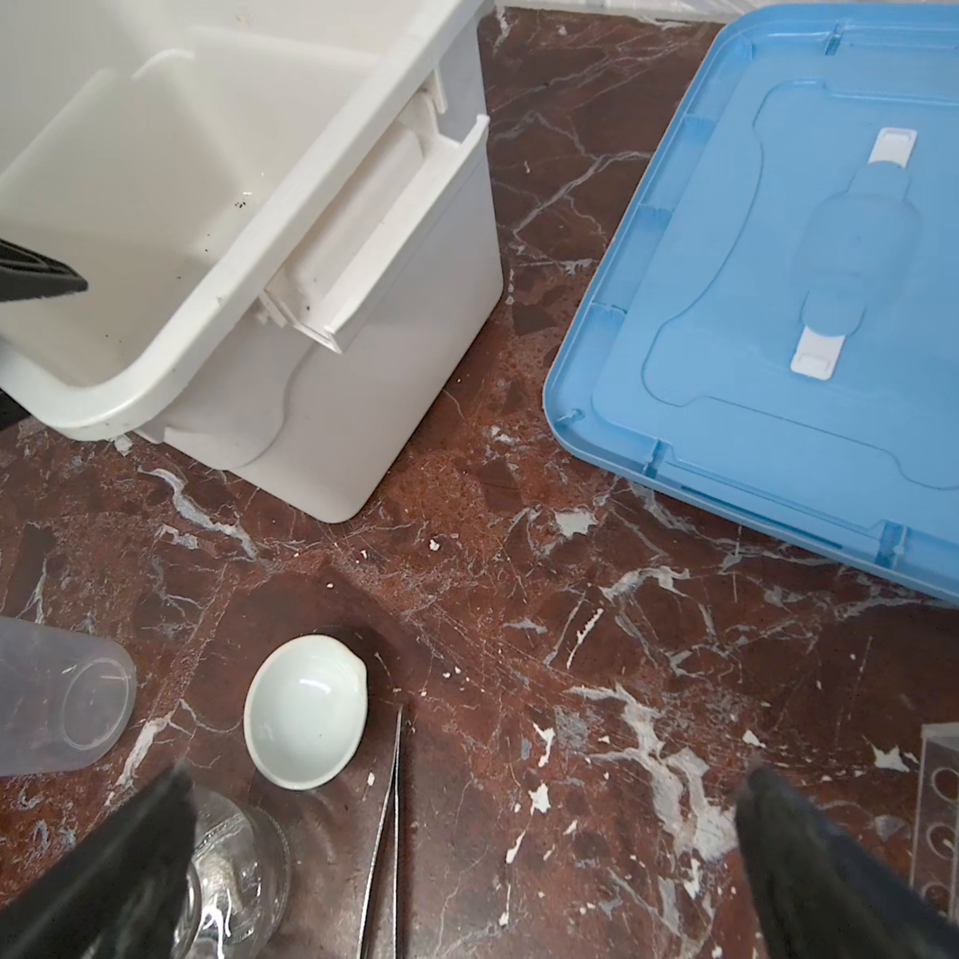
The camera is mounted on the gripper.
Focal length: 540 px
(1) Shifting the gripper to the camera's left: is that moving closer to the blue lid?
Solution: No
(2) Pulling the blue lid toward the side edge of the photo it's farthest from: right or left?
Solution: Left
